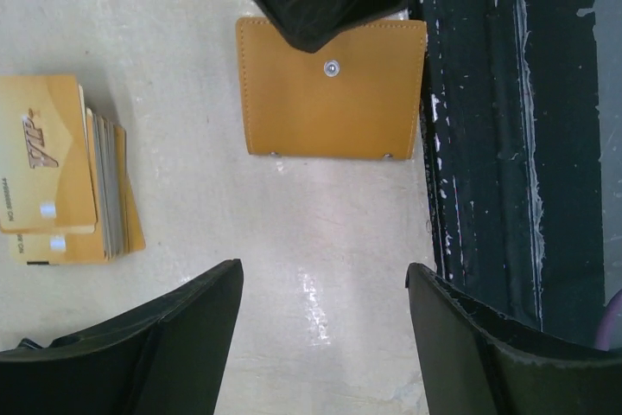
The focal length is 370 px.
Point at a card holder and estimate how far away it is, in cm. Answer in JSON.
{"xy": [331, 98], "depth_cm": 21.6}
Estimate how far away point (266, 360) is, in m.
0.264
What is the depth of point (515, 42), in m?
0.237
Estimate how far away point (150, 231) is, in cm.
24.7
